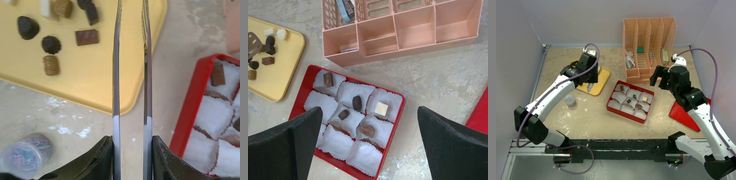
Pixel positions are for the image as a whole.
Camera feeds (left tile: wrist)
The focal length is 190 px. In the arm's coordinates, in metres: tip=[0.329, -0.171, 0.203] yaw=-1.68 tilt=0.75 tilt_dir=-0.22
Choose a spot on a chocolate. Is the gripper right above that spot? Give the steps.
Chocolate: at (51, 44)
Spot straight below the gripper: (126, 113)
Error right in the image: about -0.116 m
Error up in the image: about 0.109 m
Image right, in the arm's axes = (cos(yaw), sin(yaw)) = (cos(-1.68), sin(-1.68)) = (-0.109, -0.994)
Image up, in the arm's axes = (-sin(yaw), cos(yaw)) = (0.994, -0.109)
Move = error right * image right + error up * image up = -0.116 * (-0.109, -0.994) + 0.109 * (0.994, -0.109) = (0.121, 0.103) m
New position = tip + move = (0.329, -0.171) + (0.121, 0.103) = (0.450, -0.068) m
Distance to move = sqrt(0.121^2 + 0.103^2) = 0.159 m
Lined up (within 0.02 m)? 0.159 >= 0.02, so no
